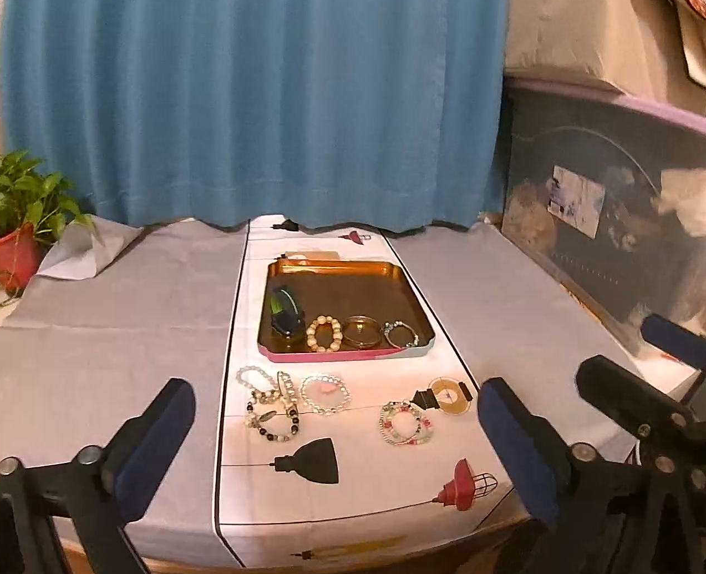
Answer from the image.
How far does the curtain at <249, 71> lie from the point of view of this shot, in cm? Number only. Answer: 60.1
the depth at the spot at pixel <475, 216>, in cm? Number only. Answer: 83.9
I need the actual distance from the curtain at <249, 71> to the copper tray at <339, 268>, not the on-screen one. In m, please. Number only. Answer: 0.472
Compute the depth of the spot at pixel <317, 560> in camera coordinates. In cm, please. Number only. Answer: 31.9
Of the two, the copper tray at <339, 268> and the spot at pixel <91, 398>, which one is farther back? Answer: copper tray at <339, 268>
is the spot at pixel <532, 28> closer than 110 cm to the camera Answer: yep
